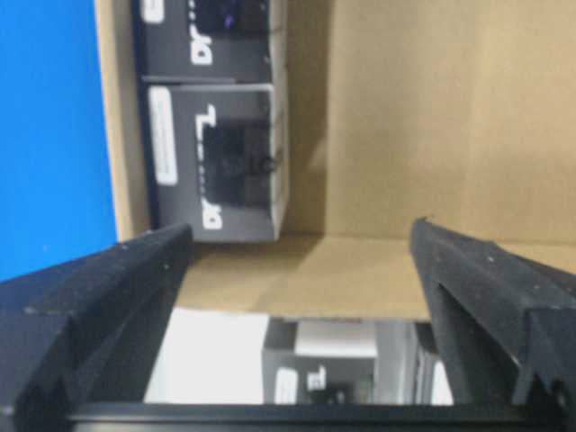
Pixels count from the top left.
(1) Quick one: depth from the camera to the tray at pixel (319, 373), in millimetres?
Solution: I'd estimate 247 mm.
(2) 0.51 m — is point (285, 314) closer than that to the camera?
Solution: Yes
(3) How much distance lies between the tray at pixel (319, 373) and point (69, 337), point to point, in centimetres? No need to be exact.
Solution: It's about 17 cm.
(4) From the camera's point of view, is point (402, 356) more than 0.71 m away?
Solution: No
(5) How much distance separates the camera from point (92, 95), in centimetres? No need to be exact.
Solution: Close to 27 cm.
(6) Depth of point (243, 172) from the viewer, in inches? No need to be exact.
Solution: The depth is 9 in.
